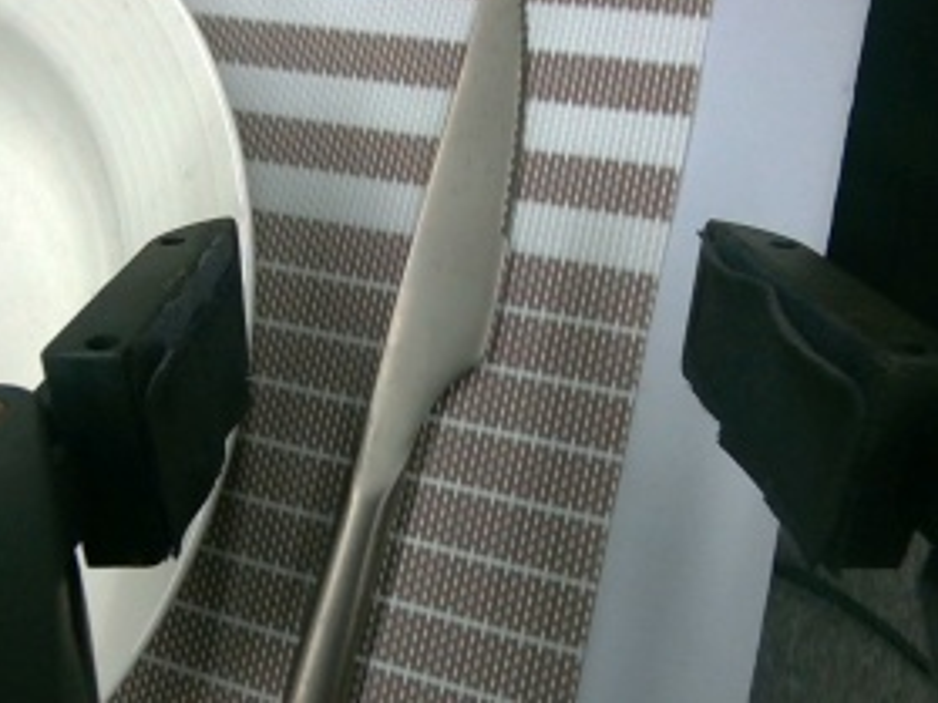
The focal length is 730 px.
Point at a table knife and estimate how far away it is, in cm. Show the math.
Pixel: (445, 314)
Edge pixels: (394, 315), (488, 341)
Apparent span = √((488 − 394)² + (341 − 315)²) = 98 px
Physical span ≈ 2.0 cm
Depth = focal length × physical span ÷ apparent span = 730 × 2.0 ÷ 98 = 14.9 cm
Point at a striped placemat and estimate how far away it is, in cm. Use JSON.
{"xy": [579, 233], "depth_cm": 15.3}
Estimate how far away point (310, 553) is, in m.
0.154
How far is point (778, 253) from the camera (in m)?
0.091
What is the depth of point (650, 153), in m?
0.152
